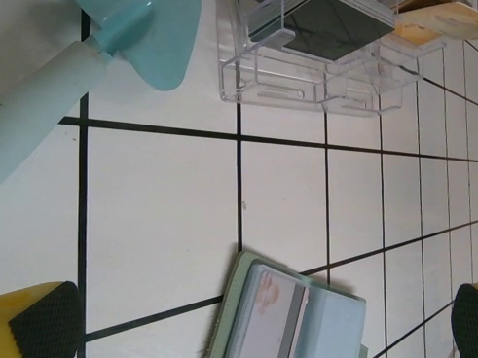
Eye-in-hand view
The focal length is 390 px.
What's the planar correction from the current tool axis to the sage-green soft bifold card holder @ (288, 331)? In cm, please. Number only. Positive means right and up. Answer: +1.6, -14.9
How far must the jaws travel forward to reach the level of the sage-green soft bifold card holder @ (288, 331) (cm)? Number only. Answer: 11.5
